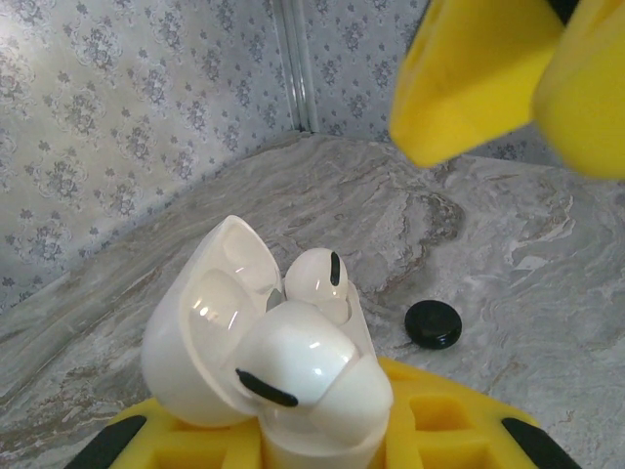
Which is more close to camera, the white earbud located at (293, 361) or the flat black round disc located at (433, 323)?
white earbud
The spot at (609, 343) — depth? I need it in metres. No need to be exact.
0.32
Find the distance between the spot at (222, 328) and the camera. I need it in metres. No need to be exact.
0.06
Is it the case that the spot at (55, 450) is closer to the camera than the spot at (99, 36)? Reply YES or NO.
YES
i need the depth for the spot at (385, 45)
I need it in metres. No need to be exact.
0.67
